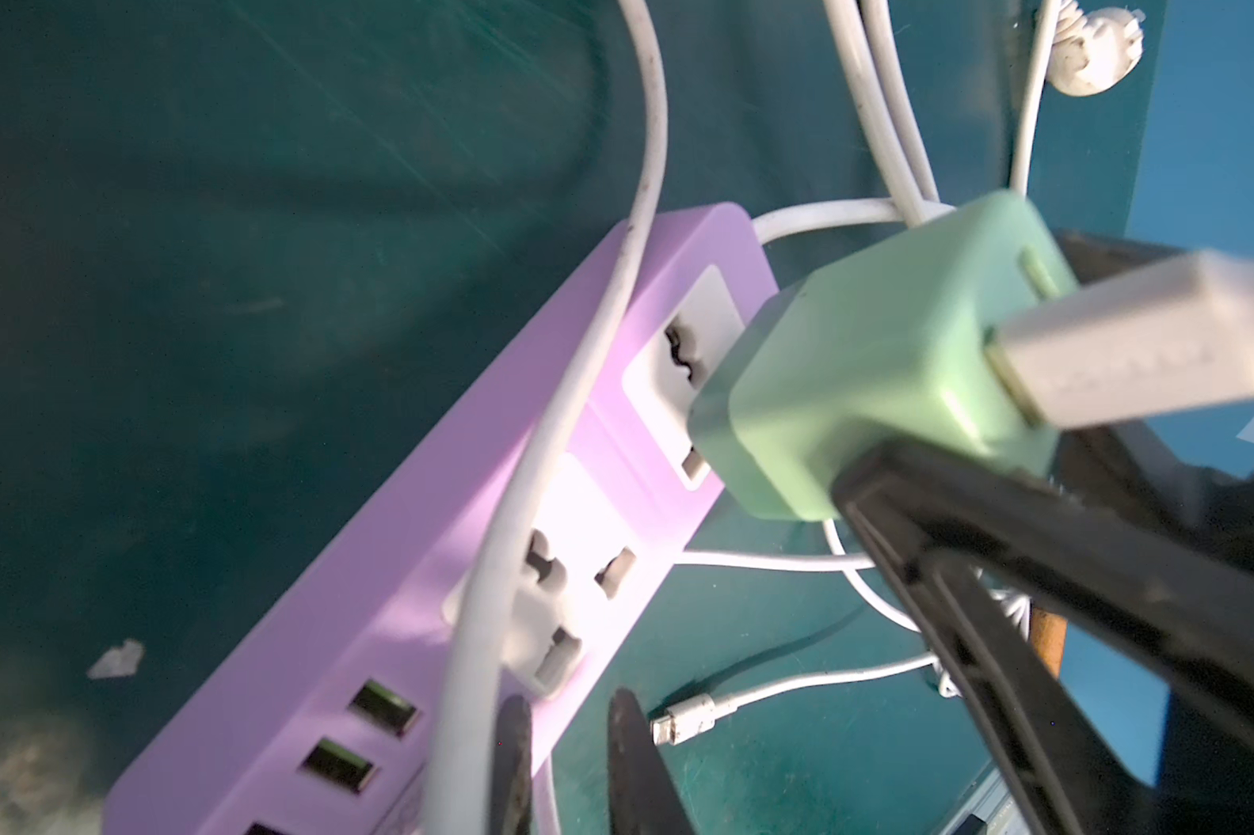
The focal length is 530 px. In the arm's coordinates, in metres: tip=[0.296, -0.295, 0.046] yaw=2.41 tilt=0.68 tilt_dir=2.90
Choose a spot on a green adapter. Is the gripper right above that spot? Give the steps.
Green adapter: at (855, 362)
Going straight down, the gripper lands at: (558, 693)
Offset right in the image ≈ 0.034 m
Offset up in the image ≈ 0.057 m
Image right, in the arm's axes = (cos(yaw), sin(yaw)) = (cos(2.41), sin(2.41)) = (-0.744, 0.668)
Image up, in the arm's axes = (-sin(yaw), cos(yaw)) = (-0.668, -0.744)
Move = offset right * image right + offset up * image up = 0.034 * (-0.744, 0.668) + 0.057 * (-0.668, -0.744) = (-0.063, -0.020) m
New position = tip + move = (0.296, -0.295) + (-0.063, -0.020) = (0.233, -0.315) m
Distance to move = sqrt((-0.063)^2 + (-0.020)^2) = 0.066 m
Lined up (within 0.02 m)? 0.066 >= 0.02, so no
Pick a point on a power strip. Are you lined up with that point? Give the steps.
Power strip: at (295, 747)
Going straight down, the gripper lands at: (558, 693)
Offset right in the image ≈ -0.043 m
Offset up in the image ≈ 0.007 m (measured in the arm's xy plane; from this camera angle, the point appears below the landing spot)
Image right, in the arm's axes = (cos(yaw), sin(yaw)) = (cos(2.41), sin(2.41)) = (-0.744, 0.668)
Image up, in the arm's axes = (-sin(yaw), cos(yaw)) = (-0.668, -0.744)
Move = offset right * image right + offset up * image up = -0.043 * (-0.744, 0.668) + 0.007 * (-0.668, -0.744) = (0.027, -0.034) m
New position = tip + move = (0.296, -0.295) + (0.027, -0.034) = (0.323, -0.329) m
Distance to move = sqrt(0.027^2 + (-0.034)^2) = 0.043 m
Lined up (within 0.02 m)? 0.043 >= 0.02, so no
